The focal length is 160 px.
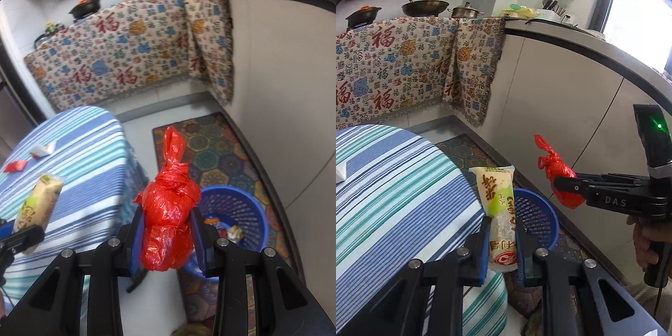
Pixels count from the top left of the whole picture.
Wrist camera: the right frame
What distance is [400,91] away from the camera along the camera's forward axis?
674 mm

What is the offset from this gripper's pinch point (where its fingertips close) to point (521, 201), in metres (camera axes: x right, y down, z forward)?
(0.068, 0.083, 0.459)

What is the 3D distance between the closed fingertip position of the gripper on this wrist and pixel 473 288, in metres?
0.103

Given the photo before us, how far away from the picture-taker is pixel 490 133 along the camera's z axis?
89.9 centimetres

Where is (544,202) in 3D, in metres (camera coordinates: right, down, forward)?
(0.143, 0.119, 0.538)

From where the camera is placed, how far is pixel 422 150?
0.288 metres

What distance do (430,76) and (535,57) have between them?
2.002 feet

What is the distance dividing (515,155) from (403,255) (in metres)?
0.726

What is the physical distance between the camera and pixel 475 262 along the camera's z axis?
0.070 metres

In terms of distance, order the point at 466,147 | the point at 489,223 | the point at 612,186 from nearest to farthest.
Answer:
1. the point at 489,223
2. the point at 612,186
3. the point at 466,147

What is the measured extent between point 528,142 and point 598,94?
1.292 feet

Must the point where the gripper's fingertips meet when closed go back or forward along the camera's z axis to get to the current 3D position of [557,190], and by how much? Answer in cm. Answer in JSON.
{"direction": "forward", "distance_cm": 7.7}

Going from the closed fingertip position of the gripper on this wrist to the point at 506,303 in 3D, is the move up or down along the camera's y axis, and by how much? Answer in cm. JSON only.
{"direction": "down", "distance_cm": 12.2}

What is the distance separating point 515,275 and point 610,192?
0.633m

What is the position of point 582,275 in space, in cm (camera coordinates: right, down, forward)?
(3.9, 5.2, 5.8)

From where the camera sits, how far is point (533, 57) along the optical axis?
1.719 ft

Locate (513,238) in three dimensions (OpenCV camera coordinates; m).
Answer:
(0.007, 0.048, 0.099)

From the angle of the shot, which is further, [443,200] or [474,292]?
[443,200]

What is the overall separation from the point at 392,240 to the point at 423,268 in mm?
148

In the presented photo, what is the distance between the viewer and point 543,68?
517 mm

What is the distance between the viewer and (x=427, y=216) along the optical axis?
0.197 m

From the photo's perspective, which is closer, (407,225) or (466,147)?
(407,225)

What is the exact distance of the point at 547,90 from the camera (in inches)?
21.78

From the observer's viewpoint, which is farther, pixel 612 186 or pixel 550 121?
pixel 550 121

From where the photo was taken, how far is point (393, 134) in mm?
302

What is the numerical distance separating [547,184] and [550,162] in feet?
1.793

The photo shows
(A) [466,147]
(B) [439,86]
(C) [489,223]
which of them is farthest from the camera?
(A) [466,147]
